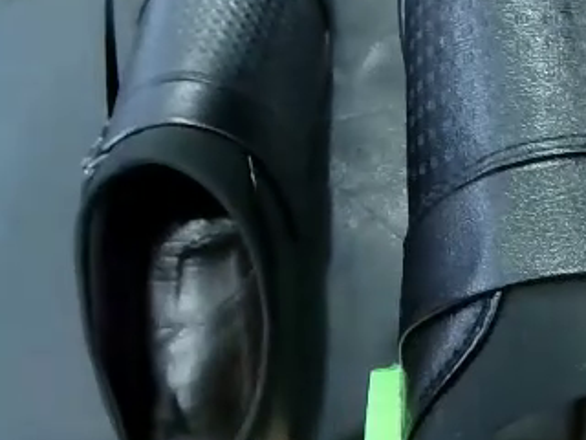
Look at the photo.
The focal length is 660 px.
* **the surface at [440, 266] z distance from camera:** 115mm
* **the surface at [488, 400] depth (from camera):** 102mm
* **the surface at [6, 50]–the surface at [301, 140] distance:** 193mm
* **the surface at [301, 140] z distance from camera:** 238mm
* **the surface at [367, 22] or the surface at [436, 319] farther away:** the surface at [367, 22]
* **more distant: the surface at [6, 50] or the surface at [143, 151]:** the surface at [6, 50]
* **the surface at [143, 151] to the surface at [367, 22] dist:** 133mm
